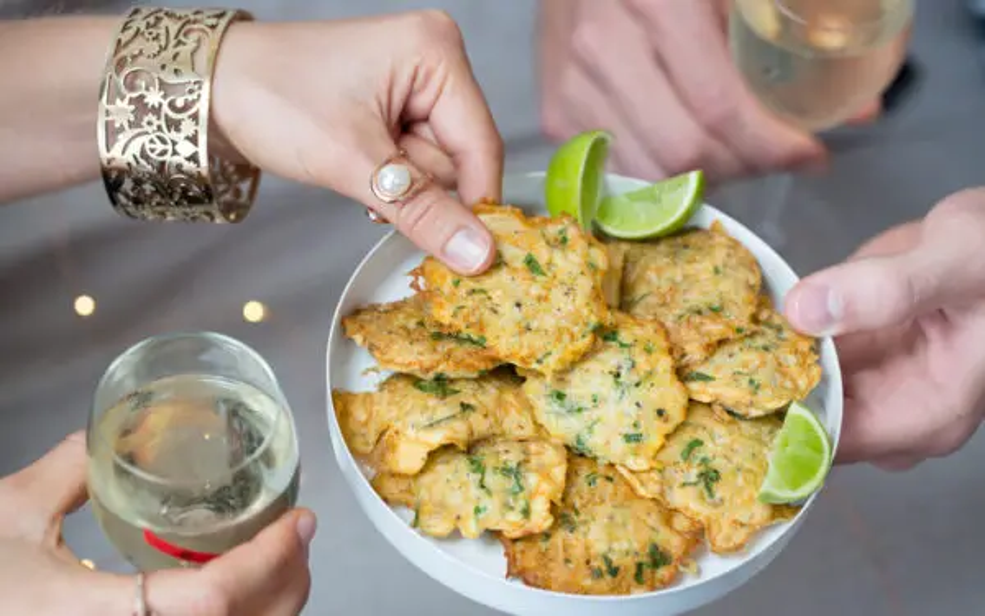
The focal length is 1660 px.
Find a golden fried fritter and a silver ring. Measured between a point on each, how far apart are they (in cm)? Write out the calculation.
Golden fried fritter: pixel (430, 418), depth ≈ 59.5 cm
Silver ring: pixel (396, 183), depth ≈ 61.2 cm
Difference across the image ≈ 8.6 cm
Depth difference = 61.2 - 59.5 = 1.7 cm
Total distance = √(difference across the image² + depth difference²) = √(8.6² + 1.7²) = 8.8 cm
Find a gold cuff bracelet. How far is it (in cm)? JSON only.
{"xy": [168, 120], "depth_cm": 64.0}
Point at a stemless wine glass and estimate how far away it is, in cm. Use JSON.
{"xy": [189, 449], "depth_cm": 54.6}
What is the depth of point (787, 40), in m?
0.680
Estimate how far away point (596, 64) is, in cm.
76.1
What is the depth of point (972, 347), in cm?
67.9
